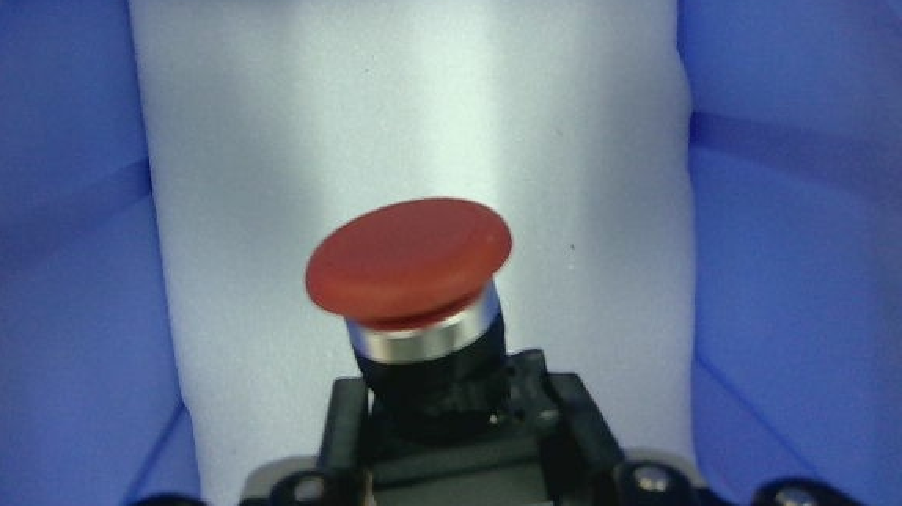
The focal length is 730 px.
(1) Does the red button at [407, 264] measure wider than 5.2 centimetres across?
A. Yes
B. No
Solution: B.
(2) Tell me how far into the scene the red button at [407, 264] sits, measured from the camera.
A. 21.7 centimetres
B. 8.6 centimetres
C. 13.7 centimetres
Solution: C.
